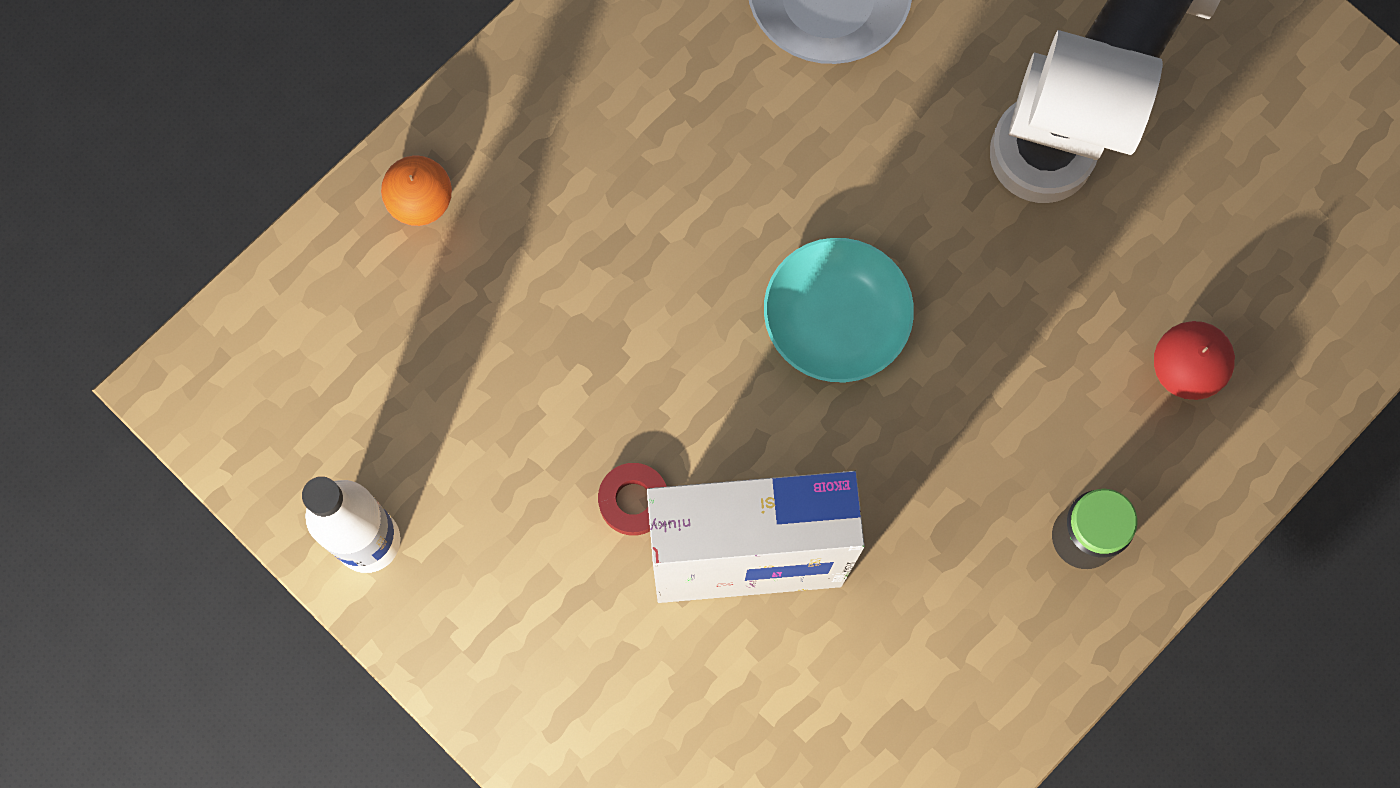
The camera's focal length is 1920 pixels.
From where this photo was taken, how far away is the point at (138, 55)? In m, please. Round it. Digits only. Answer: 2.6
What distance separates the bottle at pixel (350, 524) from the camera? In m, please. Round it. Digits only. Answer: 1.6
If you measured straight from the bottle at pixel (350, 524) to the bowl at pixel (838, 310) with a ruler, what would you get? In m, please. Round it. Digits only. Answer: 0.5
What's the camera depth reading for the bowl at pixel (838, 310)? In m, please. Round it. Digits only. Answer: 1.8
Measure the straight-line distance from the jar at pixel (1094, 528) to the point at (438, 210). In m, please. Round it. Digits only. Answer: 0.7
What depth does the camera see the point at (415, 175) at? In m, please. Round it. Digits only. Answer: 1.8
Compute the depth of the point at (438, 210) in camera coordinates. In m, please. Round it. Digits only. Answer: 1.8
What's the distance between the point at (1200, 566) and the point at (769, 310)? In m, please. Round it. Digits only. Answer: 0.5
